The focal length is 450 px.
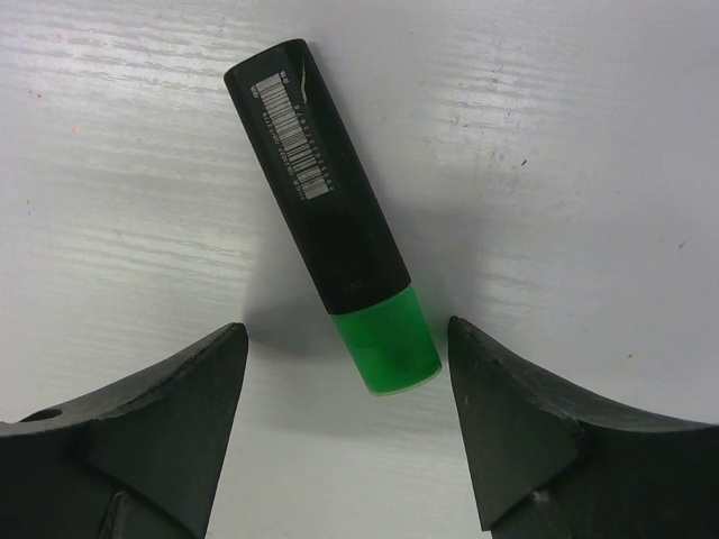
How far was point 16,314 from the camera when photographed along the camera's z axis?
0.524 feet

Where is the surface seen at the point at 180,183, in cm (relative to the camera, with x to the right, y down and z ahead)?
(-5.6, -2.8, 13.7)

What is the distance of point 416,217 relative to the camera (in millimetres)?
136

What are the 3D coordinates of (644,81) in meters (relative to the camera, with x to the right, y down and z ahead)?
(0.076, -0.051, 0.118)

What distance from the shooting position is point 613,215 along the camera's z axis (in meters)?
0.132

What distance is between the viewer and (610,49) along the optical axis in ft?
0.379

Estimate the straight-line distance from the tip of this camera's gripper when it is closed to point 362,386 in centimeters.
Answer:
2.7

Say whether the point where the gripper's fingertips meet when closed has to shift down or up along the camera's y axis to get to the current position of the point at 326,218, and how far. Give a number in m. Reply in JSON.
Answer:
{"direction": "up", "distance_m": 0.034}

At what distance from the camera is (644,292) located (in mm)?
141

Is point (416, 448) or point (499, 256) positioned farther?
point (416, 448)

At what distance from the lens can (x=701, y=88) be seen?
0.118 meters

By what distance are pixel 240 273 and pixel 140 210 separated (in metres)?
0.037

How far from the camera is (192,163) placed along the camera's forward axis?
0.134m

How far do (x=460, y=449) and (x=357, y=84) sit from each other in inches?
5.36

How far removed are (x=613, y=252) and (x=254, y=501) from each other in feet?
0.562

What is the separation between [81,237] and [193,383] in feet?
0.256

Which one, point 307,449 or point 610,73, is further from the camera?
point 307,449

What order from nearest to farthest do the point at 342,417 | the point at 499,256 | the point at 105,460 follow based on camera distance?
1. the point at 105,460
2. the point at 499,256
3. the point at 342,417

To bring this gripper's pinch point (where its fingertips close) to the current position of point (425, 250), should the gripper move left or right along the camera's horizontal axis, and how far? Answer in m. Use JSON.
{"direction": "right", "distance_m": 0.025}

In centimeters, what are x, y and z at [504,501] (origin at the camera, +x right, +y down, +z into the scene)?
(3.0, 4.8, 9.2)

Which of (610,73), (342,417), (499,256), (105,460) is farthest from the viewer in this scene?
(342,417)

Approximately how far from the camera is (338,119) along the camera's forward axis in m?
0.120

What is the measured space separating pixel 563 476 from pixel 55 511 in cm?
7.2

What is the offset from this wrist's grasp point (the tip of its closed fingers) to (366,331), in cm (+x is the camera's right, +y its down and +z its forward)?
(0.7, -0.2, -1.8)

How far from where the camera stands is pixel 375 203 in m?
0.124

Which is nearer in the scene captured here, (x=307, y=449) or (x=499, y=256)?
(x=499, y=256)

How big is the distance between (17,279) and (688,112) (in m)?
0.218
